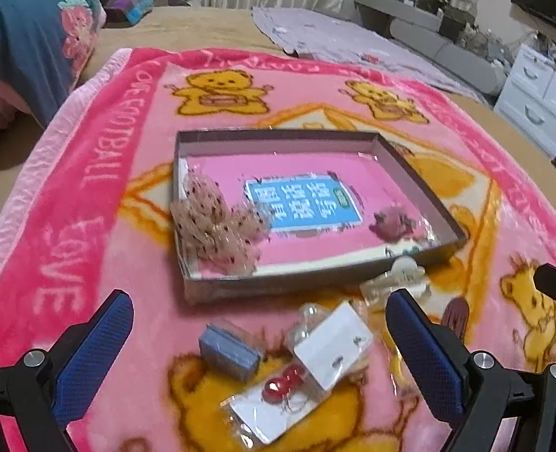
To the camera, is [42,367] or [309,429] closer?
[42,367]

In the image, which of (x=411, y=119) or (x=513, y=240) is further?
(x=411, y=119)

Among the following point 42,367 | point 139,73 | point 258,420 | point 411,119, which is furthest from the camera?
point 411,119

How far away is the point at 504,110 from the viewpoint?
1374 mm

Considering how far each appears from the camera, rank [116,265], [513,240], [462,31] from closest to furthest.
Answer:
[116,265], [513,240], [462,31]

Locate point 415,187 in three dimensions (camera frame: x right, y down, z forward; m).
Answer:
(0.187, -0.050, 0.392)

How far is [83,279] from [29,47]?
33.8cm

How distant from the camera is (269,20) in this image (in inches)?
46.18

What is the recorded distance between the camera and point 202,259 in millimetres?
282

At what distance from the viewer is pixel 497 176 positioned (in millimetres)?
525

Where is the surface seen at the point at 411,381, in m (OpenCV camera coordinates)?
(0.113, 0.131, 0.223)

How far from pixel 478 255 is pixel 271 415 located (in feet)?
1.081

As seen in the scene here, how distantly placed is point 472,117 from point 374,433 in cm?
88.2

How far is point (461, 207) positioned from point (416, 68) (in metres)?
0.767

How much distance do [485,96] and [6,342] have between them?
7.033ft

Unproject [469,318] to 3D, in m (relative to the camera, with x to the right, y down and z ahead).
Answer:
(0.205, 0.100, 0.277)

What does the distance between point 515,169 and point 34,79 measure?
3.102 ft

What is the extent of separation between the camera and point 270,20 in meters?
1.173

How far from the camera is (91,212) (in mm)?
302

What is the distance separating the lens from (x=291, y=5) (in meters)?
2.328

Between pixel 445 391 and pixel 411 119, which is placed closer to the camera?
pixel 445 391

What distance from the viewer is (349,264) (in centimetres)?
25.9

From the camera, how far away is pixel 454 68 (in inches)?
63.95
